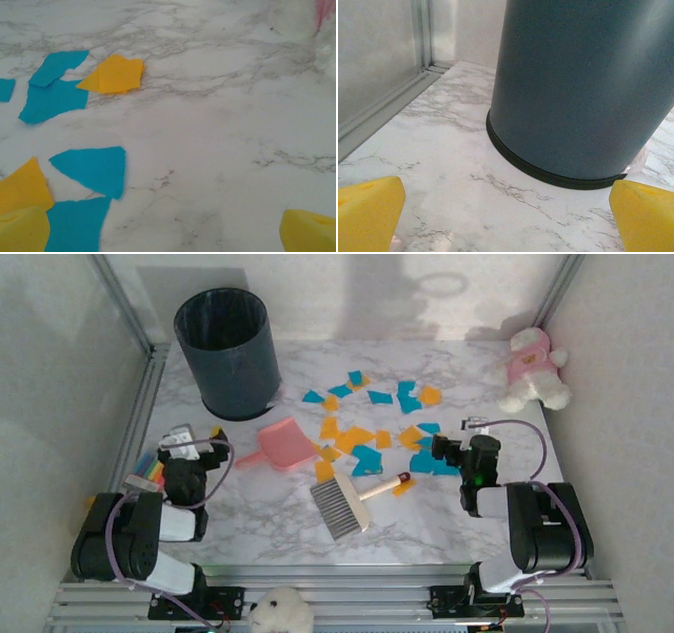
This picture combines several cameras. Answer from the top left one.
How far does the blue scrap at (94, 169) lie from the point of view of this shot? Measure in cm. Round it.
18 cm.
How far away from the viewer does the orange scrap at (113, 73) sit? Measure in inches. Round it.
10 in.
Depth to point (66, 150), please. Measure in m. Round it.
0.19 m.
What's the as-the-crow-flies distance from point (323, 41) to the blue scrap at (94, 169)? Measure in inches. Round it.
8 in.
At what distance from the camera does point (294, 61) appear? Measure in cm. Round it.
26 cm.
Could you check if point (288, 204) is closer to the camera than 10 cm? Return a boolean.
False
